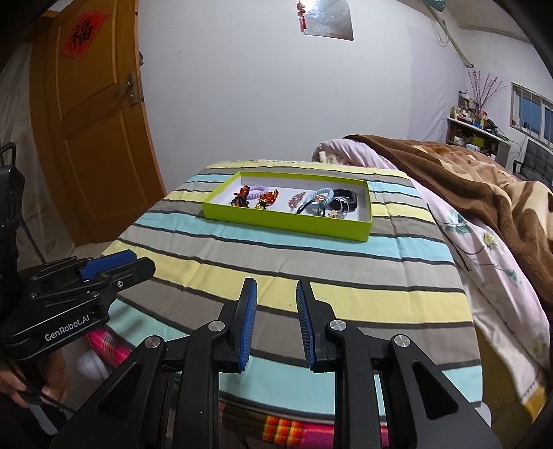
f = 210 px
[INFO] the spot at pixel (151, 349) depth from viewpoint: 6.1 cm
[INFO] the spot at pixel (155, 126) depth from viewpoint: 116.1 cm
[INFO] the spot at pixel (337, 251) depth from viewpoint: 27.9 cm
